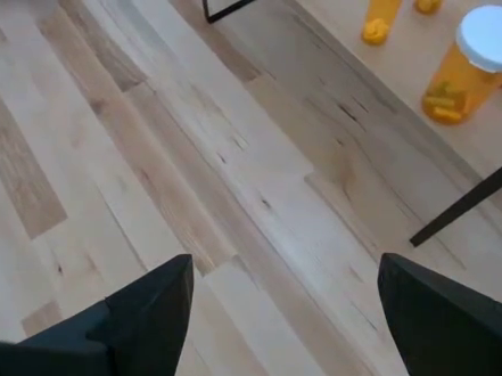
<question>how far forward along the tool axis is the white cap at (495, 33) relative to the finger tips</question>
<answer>5.7 in</answer>
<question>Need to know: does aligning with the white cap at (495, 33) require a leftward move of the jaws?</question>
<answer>nope</answer>
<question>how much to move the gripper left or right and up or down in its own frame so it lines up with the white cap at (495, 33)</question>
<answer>right by 5.3 in, then up by 3.0 in</answer>
